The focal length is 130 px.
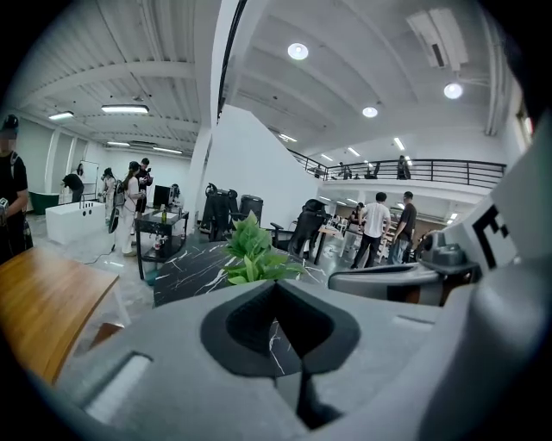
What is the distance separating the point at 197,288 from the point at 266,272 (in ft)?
0.845

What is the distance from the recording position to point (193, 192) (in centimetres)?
240.1

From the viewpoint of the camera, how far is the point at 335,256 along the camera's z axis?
3.333 m

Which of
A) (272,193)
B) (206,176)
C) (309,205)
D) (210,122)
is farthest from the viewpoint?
(272,193)

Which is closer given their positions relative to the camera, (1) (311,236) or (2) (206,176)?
(1) (311,236)

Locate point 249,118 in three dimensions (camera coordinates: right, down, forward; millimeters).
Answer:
(-790, -3019, 3299)

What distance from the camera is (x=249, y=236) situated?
35.0 centimetres

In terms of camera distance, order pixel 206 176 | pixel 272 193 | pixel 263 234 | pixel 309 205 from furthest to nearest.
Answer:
pixel 272 193 → pixel 206 176 → pixel 309 205 → pixel 263 234

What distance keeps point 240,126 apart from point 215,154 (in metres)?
1.137

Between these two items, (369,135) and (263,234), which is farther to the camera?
(369,135)

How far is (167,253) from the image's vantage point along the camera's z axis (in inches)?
57.33

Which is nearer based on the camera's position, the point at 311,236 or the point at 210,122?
the point at 311,236

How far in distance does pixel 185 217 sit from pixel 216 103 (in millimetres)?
2216

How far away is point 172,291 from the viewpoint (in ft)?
1.012

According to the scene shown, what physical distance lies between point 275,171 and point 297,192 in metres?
1.042

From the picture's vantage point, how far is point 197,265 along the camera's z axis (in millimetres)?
484

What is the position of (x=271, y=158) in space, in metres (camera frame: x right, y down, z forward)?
(-0.148, -1.877, 3.793)

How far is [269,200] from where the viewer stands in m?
3.949

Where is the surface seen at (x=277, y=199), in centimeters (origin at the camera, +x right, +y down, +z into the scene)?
(3.9, -61.4, 407.0)

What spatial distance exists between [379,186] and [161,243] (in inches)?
255.80

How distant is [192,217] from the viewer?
2439mm

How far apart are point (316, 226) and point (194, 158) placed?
2.678 meters

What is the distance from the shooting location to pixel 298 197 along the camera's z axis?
445.7 cm
